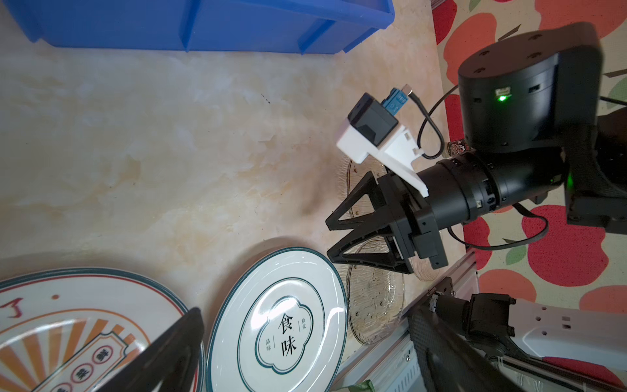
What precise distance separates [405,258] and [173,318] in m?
0.212

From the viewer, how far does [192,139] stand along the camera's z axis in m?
0.218

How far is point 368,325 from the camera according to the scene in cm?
34.9

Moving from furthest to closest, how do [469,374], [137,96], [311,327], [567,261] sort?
[567,261]
[311,327]
[137,96]
[469,374]

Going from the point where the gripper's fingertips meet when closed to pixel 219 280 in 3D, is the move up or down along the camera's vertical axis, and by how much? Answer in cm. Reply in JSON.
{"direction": "down", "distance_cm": 3.3}

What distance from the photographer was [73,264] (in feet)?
0.531

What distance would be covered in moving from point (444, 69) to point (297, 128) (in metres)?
0.652

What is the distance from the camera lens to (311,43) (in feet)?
0.907

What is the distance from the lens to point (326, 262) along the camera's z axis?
29.1 centimetres

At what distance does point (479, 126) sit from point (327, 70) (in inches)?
9.60

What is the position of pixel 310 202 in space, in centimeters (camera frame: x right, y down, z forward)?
(0.1, 1.3, 30.1)

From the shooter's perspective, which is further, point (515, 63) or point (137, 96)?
point (137, 96)

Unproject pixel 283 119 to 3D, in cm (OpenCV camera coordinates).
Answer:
(-3.3, -8.9, 28.6)

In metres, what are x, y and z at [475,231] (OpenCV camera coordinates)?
(0.509, 0.113, 0.668)

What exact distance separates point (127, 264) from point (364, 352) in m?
0.336

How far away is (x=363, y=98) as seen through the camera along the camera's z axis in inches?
6.64

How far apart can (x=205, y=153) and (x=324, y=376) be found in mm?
294

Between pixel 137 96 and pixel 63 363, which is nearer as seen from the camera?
pixel 63 363

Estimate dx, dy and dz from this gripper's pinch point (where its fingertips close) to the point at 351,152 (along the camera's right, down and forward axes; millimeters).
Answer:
(35, -81, 84)

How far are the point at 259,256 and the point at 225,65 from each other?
205 mm

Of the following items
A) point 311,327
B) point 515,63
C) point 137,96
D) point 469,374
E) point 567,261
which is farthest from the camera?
point 567,261

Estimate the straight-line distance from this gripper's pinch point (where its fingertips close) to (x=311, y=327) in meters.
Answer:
0.221

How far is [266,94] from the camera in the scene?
27.4 centimetres

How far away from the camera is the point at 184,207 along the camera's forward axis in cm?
20.8

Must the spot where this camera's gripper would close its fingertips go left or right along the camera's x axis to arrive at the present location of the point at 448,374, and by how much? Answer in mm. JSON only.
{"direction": "right", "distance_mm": 49}

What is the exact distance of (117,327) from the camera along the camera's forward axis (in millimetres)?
172

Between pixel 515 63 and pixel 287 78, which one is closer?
pixel 515 63
